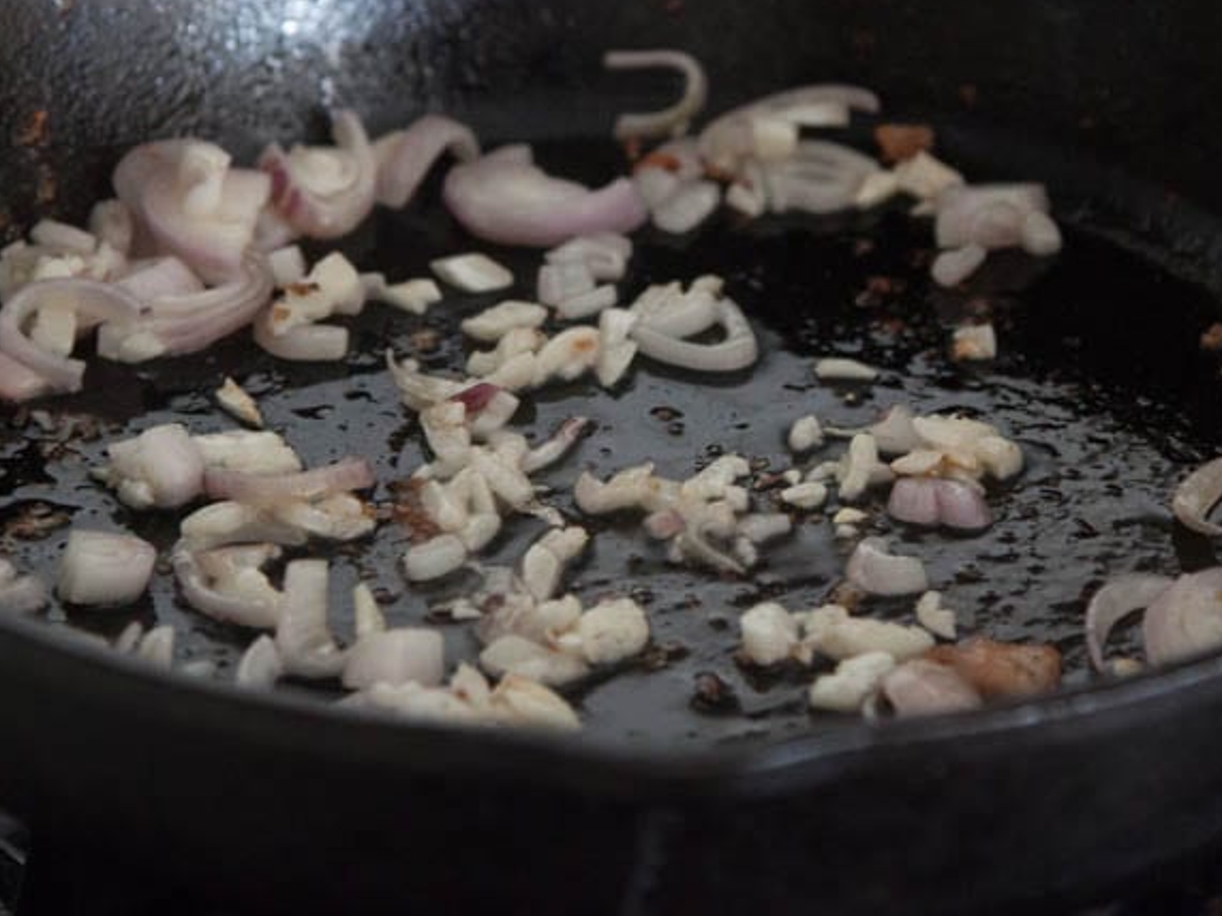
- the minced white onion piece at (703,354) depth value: 26.7in.
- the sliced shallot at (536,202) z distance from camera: 28.3in.
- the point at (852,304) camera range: 27.6in.
